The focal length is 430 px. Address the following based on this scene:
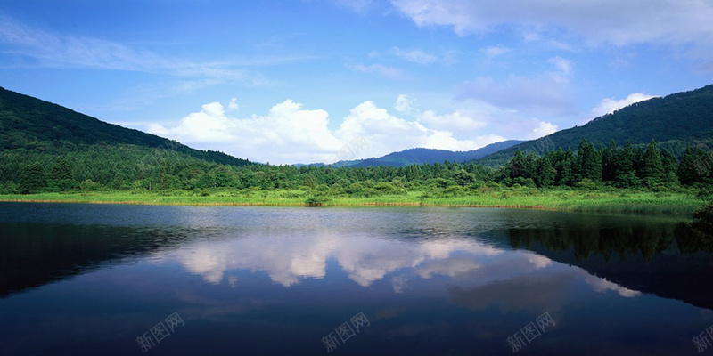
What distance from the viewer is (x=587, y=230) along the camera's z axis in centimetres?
3148

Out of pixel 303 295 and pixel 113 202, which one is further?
pixel 113 202

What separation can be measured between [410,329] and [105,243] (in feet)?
71.0

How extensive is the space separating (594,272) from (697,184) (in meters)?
58.8

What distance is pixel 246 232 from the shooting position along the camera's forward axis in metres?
31.4

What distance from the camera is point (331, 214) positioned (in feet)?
155

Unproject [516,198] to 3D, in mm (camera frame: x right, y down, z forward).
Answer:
(23704, 3103, 63656)

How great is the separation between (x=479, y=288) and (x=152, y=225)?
28.9 m

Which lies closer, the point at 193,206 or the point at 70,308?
the point at 70,308

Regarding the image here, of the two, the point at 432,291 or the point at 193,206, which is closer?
the point at 432,291

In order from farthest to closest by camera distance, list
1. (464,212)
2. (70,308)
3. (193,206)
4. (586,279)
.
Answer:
(193,206), (464,212), (586,279), (70,308)

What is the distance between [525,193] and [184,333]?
68086 millimetres

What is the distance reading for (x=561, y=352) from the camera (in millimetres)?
10164

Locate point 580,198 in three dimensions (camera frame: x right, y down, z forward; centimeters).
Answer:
(3036, 284, 5819)

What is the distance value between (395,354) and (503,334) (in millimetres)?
3281

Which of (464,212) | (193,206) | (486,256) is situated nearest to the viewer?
(486,256)

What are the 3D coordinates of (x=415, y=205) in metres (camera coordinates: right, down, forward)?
(8.64, 3.96, 62.66)

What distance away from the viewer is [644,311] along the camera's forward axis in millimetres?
13227

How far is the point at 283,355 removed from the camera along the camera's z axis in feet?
32.1

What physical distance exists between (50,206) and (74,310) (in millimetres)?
55625

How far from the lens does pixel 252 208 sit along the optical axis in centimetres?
5647

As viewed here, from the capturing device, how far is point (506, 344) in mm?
10641

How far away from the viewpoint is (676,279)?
17.0 m
